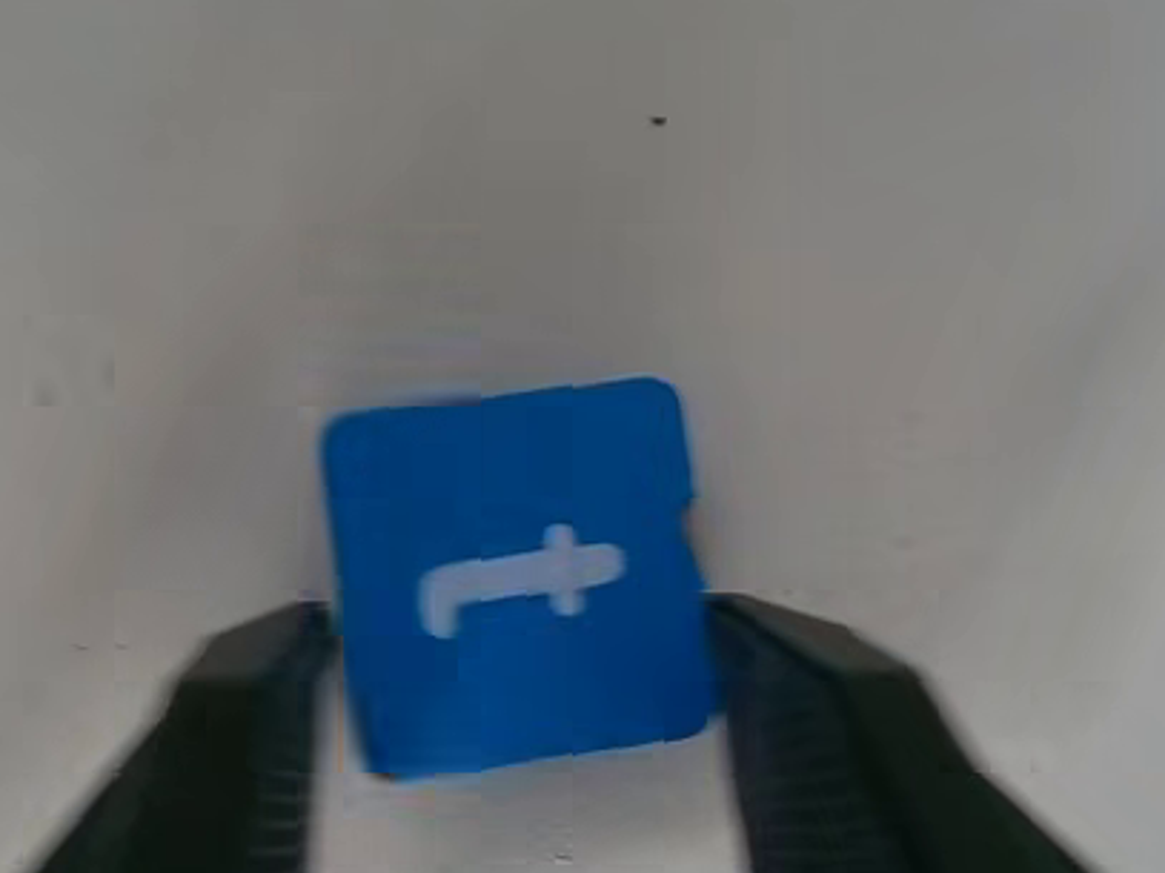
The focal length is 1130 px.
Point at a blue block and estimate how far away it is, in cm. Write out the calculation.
Position in the image: (522, 588)
Edges: (498, 398), (540, 756)
Span in the image = √((540 − 498)² + (756 − 398)²) = 360 px
Real span ≈ 3.1 cm
Depth = focal length × real span / span in the image = 1130 × 3.1 / 360 = 9.7 cm
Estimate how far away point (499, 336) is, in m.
0.112
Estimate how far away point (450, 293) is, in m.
0.111
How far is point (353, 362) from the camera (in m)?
0.110
